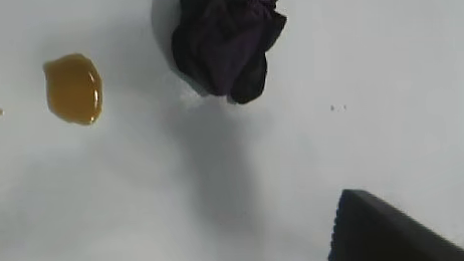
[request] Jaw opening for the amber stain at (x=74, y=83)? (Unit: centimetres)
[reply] 3.7 cm.
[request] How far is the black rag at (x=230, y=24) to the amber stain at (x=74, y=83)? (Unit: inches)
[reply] 4.7 in.
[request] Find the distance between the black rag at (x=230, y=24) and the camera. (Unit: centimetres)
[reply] 37.2 cm.
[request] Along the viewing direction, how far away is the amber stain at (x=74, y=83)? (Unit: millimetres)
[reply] 359 mm.
